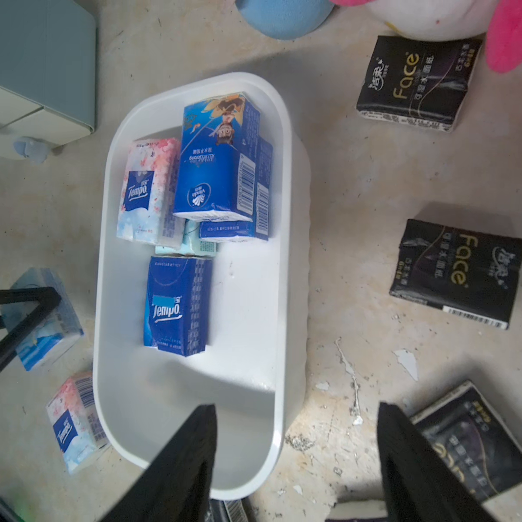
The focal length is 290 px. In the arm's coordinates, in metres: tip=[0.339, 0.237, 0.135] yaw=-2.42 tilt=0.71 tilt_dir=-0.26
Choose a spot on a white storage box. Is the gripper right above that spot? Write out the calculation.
White storage box: at (250, 316)
Spot straight below the gripper: (360, 353)
Gap right in the image ≈ -0.088 m
Gap up in the image ≈ 0.020 m
Image right, in the arm's axes = (cos(yaw), sin(yaw)) = (cos(-2.42), sin(-2.42)) = (-0.751, -0.661)
Image up, in the arm's axes = (-sin(yaw), cos(yaw)) = (0.661, -0.751)
Move = gap right × image right + gap up × image up = -0.088 × (-0.751, -0.661) + 0.020 × (0.661, -0.751) = (0.079, 0.043) m
Target = tip + move = (0.339, 0.237) + (0.079, 0.043) = (0.418, 0.280) m
Length of the move = √(0.079² + 0.043²) = 0.090 m
Lined up (within 0.02 m)? 0.090 ≥ 0.02, so no
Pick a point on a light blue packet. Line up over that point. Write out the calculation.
Light blue packet: at (47, 326)
Spot straight below the gripper: (360, 353)
Gap right in the image ≈ -0.254 m
Gap up in the image ≈ 0.010 m
Image right, in the arm's axes = (cos(yaw), sin(yaw)) = (cos(-2.42), sin(-2.42)) = (-0.751, -0.661)
Image up, in the arm's axes = (-sin(yaw), cos(yaw)) = (0.661, -0.751)
Move = gap right × image right + gap up × image up = -0.254 × (-0.751, -0.661) + 0.010 × (0.661, -0.751) = (0.197, 0.160) m
Target = tip + move = (0.339, 0.237) + (0.197, 0.160) = (0.536, 0.397) m
Length of the move = √(0.197² + 0.160²) = 0.254 m
Lined up before moving (within 0.02 m)? 0.254 ≥ 0.02, so no
